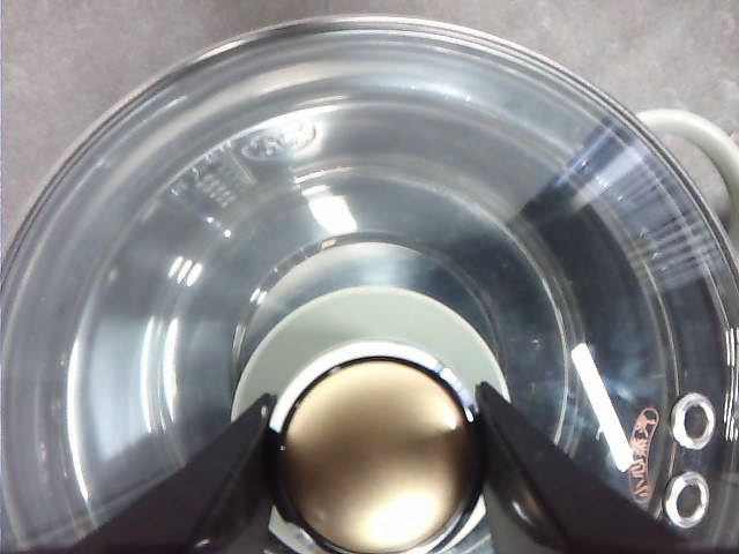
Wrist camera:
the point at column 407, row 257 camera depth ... 11.1 in.
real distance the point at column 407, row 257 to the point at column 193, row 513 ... 8.4 in.
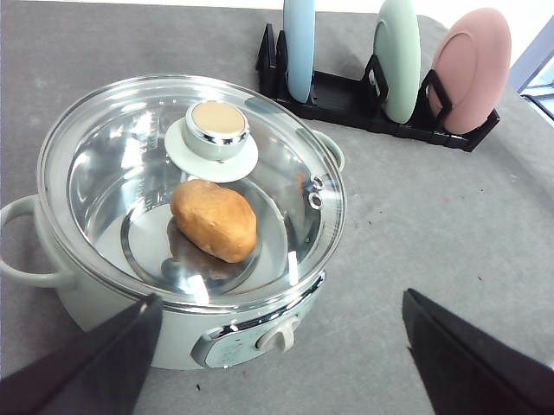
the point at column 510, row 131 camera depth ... 32.6 in.
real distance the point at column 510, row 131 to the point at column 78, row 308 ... 33.5 in.
